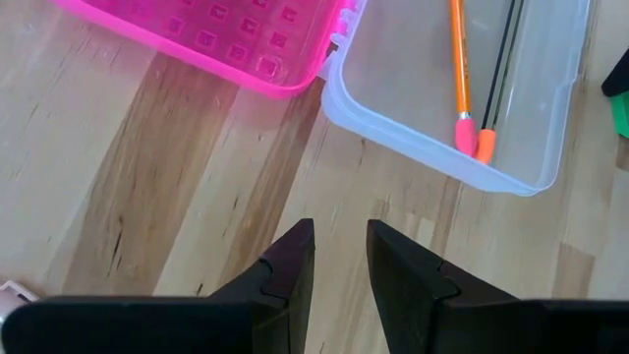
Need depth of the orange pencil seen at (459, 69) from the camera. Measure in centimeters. 19.7 centimeters
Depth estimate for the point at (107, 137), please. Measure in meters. 0.149 meters
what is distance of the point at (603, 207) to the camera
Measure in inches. 8.8 inches
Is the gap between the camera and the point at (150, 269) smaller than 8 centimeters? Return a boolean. false
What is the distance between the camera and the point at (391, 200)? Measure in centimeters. 18.3 centimeters
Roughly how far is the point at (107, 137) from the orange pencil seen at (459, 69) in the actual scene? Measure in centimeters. 20.0 centimeters
